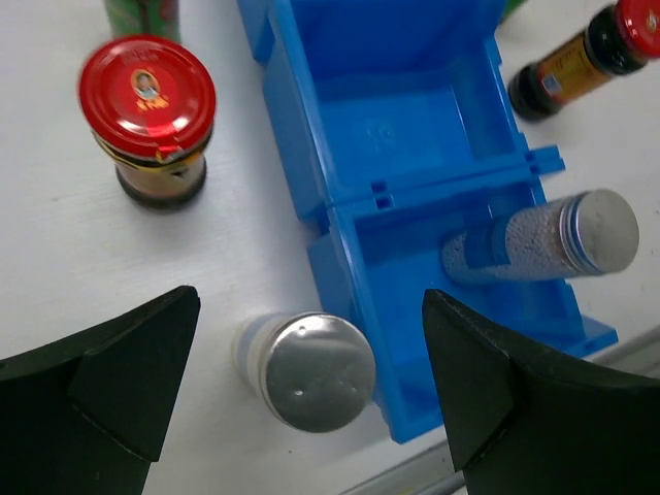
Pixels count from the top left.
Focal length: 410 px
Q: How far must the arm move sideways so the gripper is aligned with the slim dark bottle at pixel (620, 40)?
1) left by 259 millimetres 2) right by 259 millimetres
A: 2)
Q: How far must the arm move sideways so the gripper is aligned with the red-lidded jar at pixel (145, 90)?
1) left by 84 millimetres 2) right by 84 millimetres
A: 1)
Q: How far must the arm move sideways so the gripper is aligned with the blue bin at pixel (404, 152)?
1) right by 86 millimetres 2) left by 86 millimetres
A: 1)
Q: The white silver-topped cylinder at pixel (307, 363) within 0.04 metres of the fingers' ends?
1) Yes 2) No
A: 2)
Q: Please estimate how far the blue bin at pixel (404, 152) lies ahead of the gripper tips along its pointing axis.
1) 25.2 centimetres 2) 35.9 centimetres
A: 1)
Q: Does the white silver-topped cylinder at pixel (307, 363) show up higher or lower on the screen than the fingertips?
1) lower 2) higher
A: 1)
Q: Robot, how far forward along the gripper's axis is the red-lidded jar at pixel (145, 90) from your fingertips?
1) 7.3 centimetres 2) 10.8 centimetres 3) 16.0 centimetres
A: 2)
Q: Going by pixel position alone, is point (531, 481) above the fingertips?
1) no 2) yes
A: 1)
